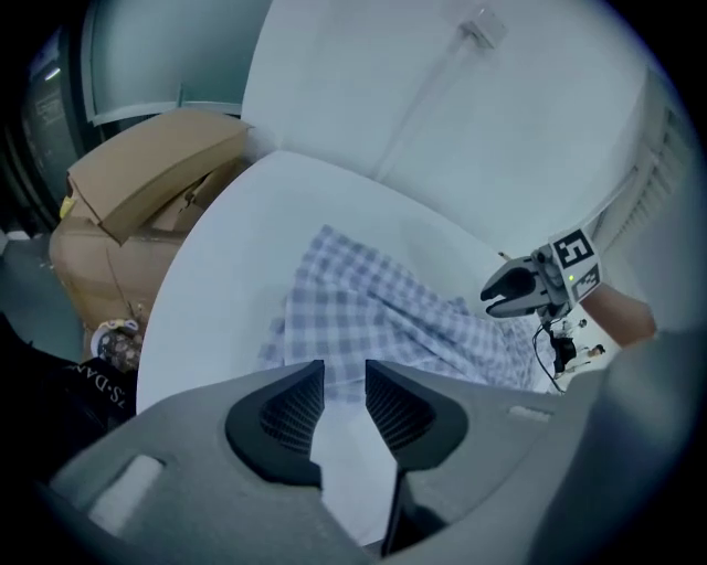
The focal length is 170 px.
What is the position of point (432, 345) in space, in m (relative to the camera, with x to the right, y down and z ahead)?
(0.103, 0.082, 0.188)

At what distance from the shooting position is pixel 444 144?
1.112 ft

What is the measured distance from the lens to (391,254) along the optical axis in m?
0.25

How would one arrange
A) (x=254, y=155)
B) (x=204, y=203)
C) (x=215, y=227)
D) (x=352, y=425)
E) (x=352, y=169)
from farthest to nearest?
(x=352, y=169), (x=254, y=155), (x=204, y=203), (x=215, y=227), (x=352, y=425)

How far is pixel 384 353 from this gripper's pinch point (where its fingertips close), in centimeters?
6.3

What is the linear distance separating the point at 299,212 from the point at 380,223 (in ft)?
0.47

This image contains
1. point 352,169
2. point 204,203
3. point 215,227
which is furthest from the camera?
point 352,169

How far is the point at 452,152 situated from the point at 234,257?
0.57m

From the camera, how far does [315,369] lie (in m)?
0.10

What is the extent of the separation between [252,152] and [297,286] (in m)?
0.36

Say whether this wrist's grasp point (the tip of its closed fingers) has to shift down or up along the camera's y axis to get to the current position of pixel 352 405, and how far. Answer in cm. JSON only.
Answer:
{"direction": "down", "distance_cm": 5.5}

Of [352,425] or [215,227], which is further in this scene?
[215,227]

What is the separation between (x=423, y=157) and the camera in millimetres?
375

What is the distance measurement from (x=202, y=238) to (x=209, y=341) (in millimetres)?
110

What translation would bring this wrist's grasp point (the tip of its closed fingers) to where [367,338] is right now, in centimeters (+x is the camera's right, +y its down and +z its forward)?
(1.0, 0.6, 5.3)

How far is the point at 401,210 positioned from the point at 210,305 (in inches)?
15.23

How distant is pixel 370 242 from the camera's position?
0.805 ft

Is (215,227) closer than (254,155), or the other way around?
(215,227)

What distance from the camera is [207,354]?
0.325ft

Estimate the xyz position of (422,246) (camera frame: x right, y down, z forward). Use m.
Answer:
(0.143, -0.066, 0.309)

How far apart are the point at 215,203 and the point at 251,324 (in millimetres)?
168

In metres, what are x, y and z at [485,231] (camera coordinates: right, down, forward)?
(0.615, -0.223, 0.618)

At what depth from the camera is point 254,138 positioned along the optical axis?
0.875 feet

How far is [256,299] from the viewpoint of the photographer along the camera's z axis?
139mm

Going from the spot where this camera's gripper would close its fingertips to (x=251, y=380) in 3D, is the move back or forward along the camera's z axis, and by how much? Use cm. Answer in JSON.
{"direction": "back", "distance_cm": 3.7}

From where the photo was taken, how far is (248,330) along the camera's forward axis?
12.3cm
